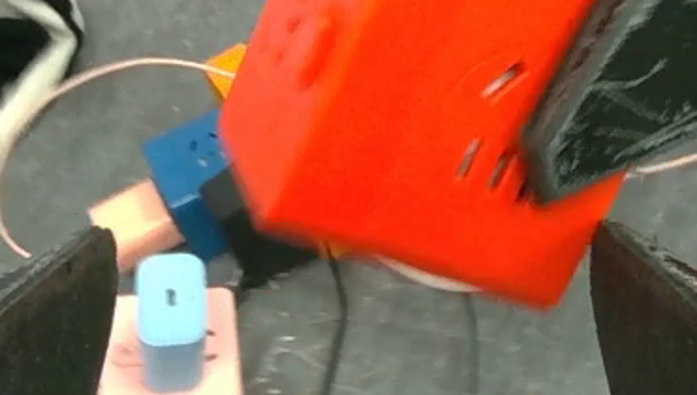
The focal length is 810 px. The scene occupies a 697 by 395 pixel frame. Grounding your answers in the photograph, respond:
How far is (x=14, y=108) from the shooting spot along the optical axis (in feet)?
1.87

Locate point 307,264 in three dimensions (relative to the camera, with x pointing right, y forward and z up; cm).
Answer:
(-2.4, 48.3, -3.9)

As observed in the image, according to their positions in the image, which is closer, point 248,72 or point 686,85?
point 686,85

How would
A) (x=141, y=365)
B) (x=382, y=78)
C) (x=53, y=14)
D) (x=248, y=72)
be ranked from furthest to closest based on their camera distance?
(x=53, y=14) > (x=141, y=365) > (x=248, y=72) > (x=382, y=78)

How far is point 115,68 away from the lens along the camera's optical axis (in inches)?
24.12

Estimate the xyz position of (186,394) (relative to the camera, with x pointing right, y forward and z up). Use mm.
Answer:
(-68, 351, -83)

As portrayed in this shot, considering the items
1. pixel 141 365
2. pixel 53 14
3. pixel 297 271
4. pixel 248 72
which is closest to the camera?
pixel 248 72

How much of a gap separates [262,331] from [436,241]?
0.34 meters

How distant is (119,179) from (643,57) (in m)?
0.47

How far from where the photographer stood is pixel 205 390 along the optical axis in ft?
1.16

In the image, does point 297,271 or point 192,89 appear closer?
point 297,271

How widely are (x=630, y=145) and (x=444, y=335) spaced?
32.6 centimetres

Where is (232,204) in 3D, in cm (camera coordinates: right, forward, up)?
(-6.0, 41.9, -0.3)

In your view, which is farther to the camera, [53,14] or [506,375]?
[53,14]

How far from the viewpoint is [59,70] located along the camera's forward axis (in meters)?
0.59

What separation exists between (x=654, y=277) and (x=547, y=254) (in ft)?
0.10

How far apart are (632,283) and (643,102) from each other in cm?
2.9

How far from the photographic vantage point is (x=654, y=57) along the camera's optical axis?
4.89 inches

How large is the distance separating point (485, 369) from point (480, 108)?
0.33 m

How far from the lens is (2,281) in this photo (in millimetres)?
115

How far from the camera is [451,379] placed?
432 mm

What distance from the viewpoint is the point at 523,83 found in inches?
5.04

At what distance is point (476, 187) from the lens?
5.27 inches
